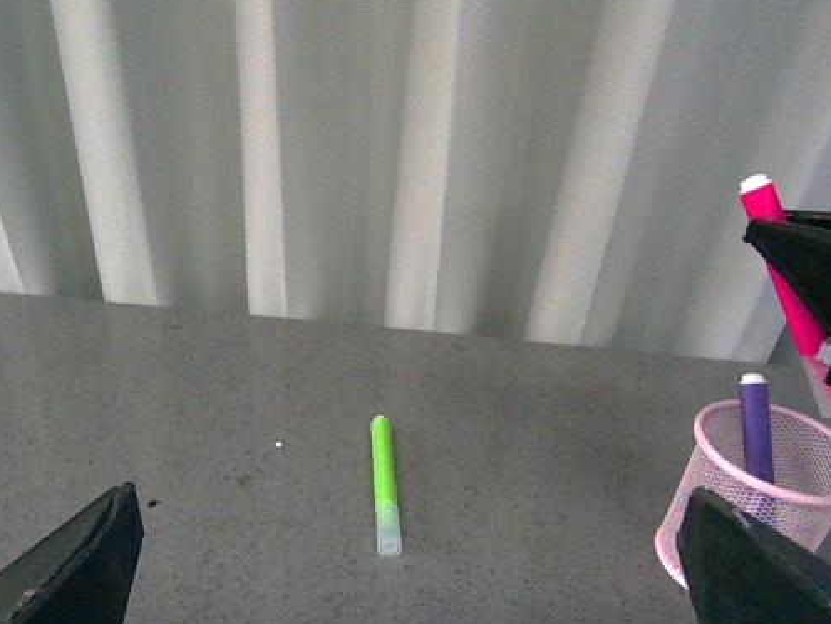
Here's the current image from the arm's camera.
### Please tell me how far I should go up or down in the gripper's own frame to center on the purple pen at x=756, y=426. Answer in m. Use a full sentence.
For the arm to point straight at the purple pen at x=756, y=426, its up/down shift in the tool frame is 0.158 m down.

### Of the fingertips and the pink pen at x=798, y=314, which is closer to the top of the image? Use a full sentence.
The pink pen at x=798, y=314 is nearer the top of the image than the fingertips.

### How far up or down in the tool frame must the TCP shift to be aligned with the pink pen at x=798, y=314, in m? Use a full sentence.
The up/down offset of the pink pen at x=798, y=314 from the tool axis, in the gripper's own frame, is 0.065 m down.

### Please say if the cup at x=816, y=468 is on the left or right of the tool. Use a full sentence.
Relative to the end effector, the cup at x=816, y=468 falls on the right.

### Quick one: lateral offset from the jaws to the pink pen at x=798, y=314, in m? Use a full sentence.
The sideways correction needed to align the end effector with the pink pen at x=798, y=314 is 0.210 m to the right.

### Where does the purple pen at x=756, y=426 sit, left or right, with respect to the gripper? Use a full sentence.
The purple pen at x=756, y=426 is positioned to the gripper's right.

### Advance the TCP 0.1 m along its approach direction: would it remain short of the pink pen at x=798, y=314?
yes

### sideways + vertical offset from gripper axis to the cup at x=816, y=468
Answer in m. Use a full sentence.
Aligning the claw with the cup at x=816, y=468 in the gripper's own frame takes 0.276 m to the right and 0.179 m down.

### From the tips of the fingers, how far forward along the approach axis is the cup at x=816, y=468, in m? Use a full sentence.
The axial distance from the jaws to the cup at x=816, y=468 is 0.239 m.

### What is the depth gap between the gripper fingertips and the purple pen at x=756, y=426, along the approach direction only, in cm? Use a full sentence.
Along where the gripper points, the separation between its tips and the purple pen at x=756, y=426 is 25.2 cm.

